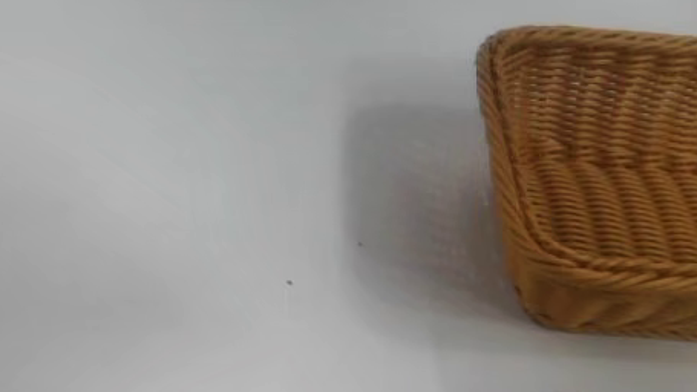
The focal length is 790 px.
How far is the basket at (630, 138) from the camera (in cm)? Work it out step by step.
True span ~ 17.9 cm
Opposite edges: (625, 32), (625, 334)
Span in the image = 334 - 32 = 302 px
Distance from the camera = focal length * true span / span in the image = 790 * 17.9 / 302 = 46.8 cm
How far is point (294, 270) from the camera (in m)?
0.464
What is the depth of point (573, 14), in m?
0.638
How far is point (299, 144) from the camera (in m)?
0.530
